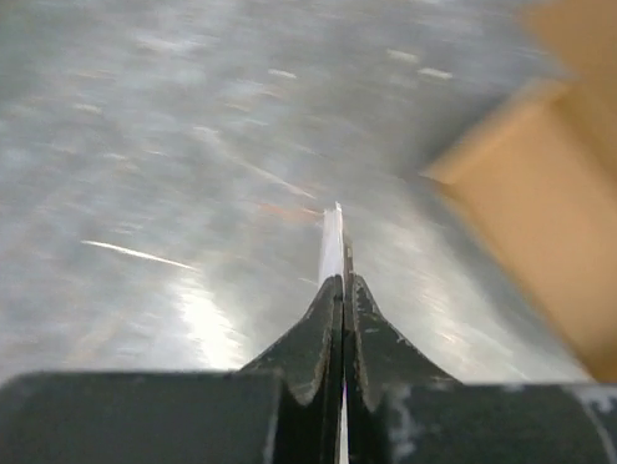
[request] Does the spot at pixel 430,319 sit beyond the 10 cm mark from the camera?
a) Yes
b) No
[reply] a
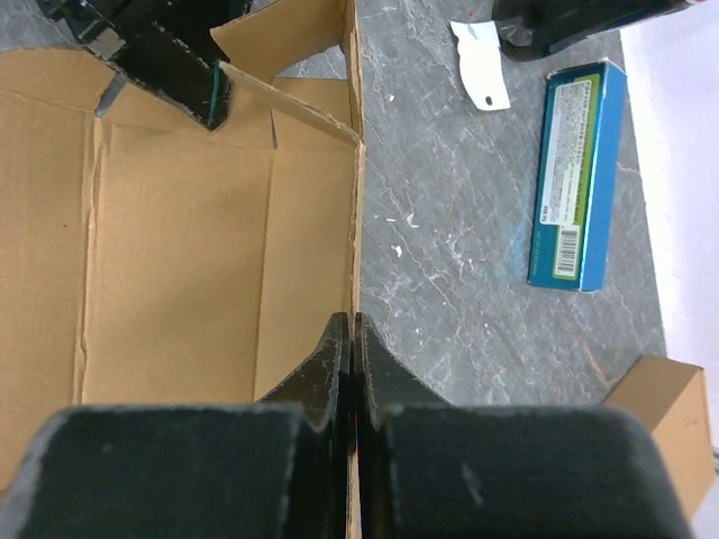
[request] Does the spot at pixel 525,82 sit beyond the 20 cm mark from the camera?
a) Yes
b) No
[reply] a
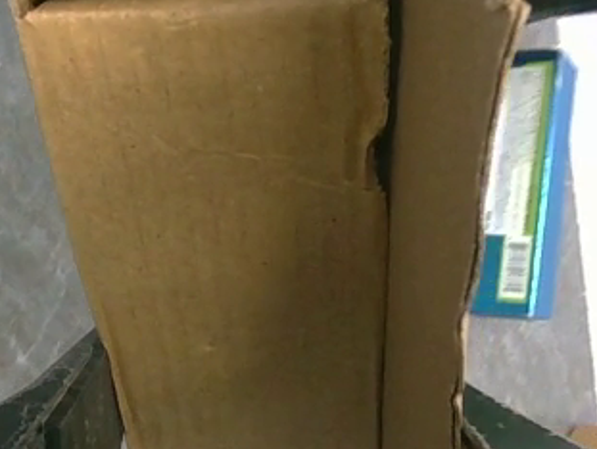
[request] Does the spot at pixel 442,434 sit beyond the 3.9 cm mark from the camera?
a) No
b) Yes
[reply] b
